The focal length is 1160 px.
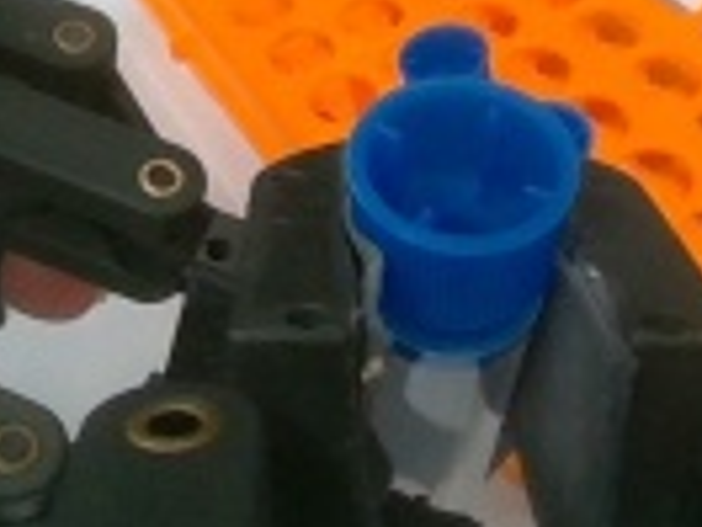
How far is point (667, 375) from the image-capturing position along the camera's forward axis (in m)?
0.074

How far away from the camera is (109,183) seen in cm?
12.6

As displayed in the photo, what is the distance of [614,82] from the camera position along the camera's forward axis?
28.7cm

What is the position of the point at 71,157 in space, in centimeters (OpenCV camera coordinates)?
(-3.1, -1.2, 12.7)

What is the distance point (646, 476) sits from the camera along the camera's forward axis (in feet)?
0.256

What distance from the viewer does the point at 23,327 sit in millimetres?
328

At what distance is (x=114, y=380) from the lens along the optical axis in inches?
12.35

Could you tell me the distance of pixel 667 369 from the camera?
0.242 ft

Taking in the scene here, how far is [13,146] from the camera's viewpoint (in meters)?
0.126

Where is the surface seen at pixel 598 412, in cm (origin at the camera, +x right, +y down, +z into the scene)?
(1.7, 1.0, 7.9)

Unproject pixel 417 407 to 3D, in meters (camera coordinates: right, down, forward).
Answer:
(0.006, 0.012, 0.099)

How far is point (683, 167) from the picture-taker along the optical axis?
10.61 inches
